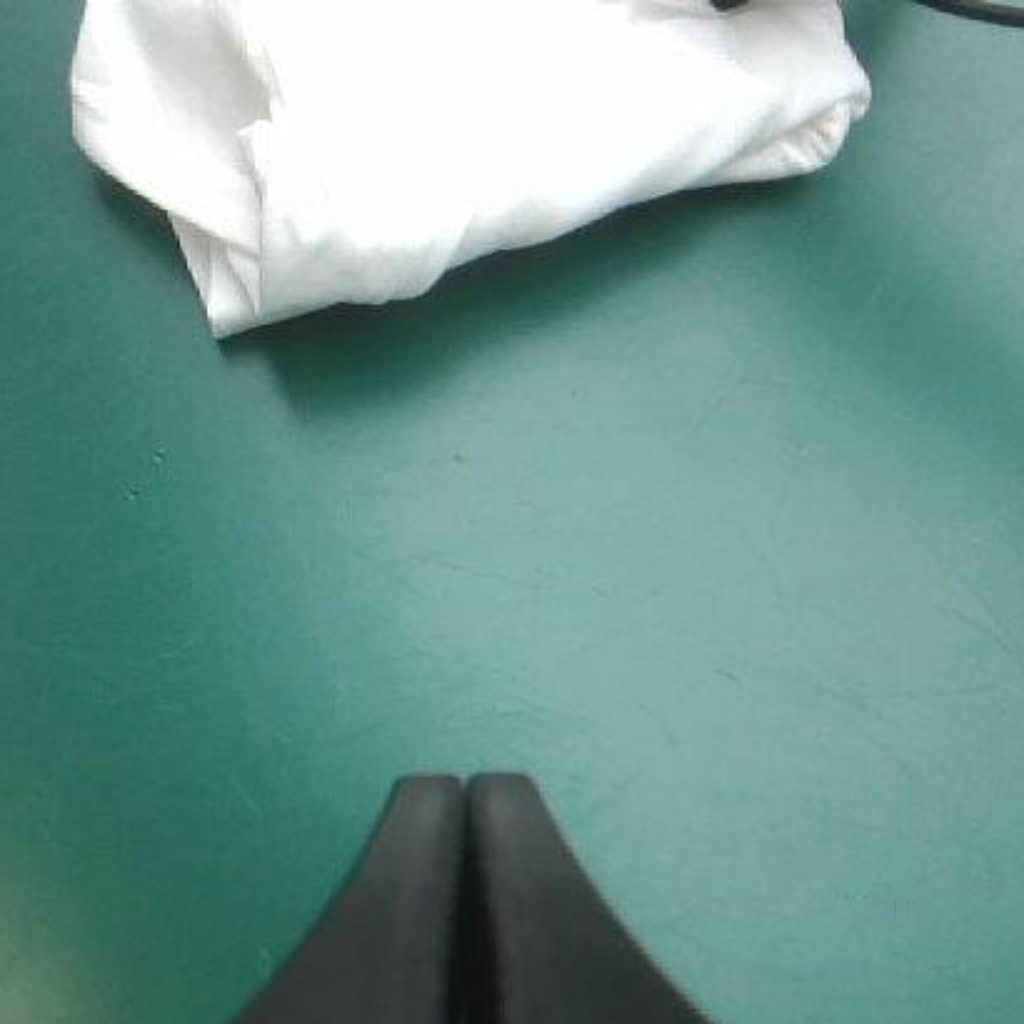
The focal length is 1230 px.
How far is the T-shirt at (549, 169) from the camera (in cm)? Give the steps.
Real size ≈ 21.7 cm
Edge pixels: (103, 169), (815, 169)
Size in the image = 815 − 103 = 712 px
Depth = focal length × real size ÷ size in the image = 1230 × 21.7 ÷ 712 = 37.5 cm
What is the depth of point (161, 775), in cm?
34.6
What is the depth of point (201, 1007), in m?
0.332
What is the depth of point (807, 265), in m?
0.382
